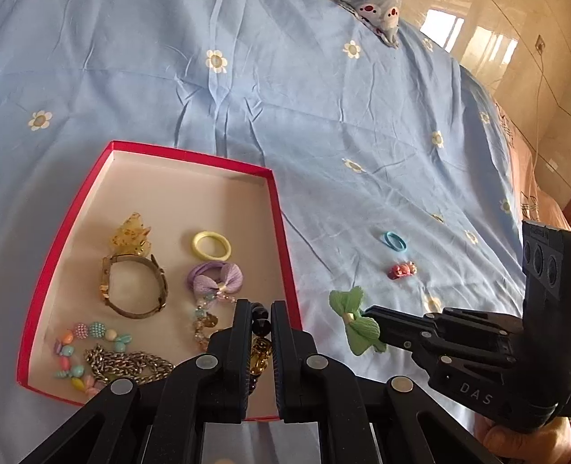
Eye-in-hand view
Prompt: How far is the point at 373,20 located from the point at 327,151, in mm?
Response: 375 mm

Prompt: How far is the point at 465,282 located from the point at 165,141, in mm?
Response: 556 mm

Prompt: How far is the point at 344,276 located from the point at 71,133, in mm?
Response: 445 mm

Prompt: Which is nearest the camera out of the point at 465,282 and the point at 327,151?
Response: The point at 465,282

